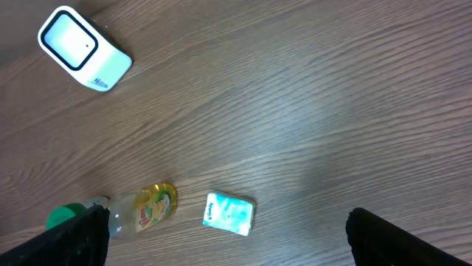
(1) How far forward, along the gripper's axis, is the ribbed green lid near x=60, y=211 from the tips of the jaws in mm?
Solution: 219 mm
(2) Estimate the straight-line distance from the gripper tips to the bottle near x=140, y=209. Answer in mm.
Solution: 272 mm
(3) Is the ribbed green lid near x=60, y=211 to your left, gripper-wise? Write 1 for yes and 0 for no.
Solution: 1
